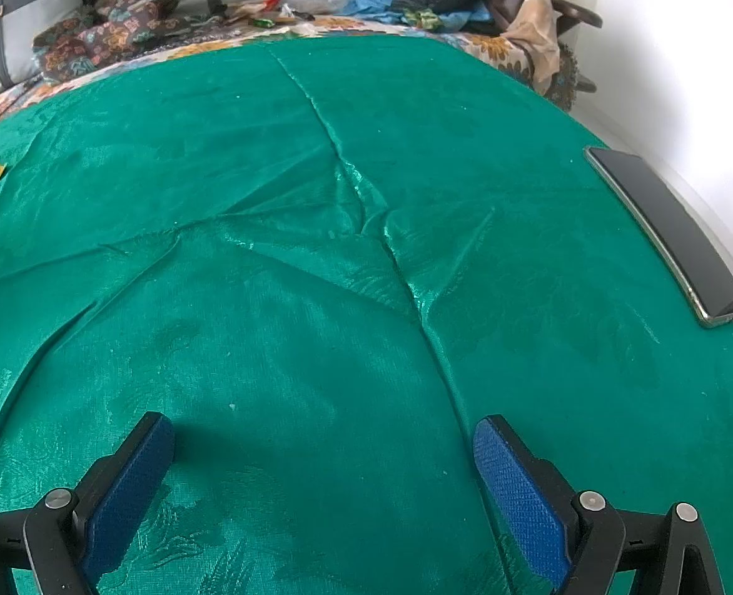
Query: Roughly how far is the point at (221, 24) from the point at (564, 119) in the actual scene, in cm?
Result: roughly 76.8 centimeters
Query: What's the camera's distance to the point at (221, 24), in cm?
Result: roughly 66.2 centimeters
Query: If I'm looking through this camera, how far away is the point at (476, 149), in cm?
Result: roughly 22.4 centimeters
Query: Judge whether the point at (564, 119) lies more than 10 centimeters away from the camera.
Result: yes
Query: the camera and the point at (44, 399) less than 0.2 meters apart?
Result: yes
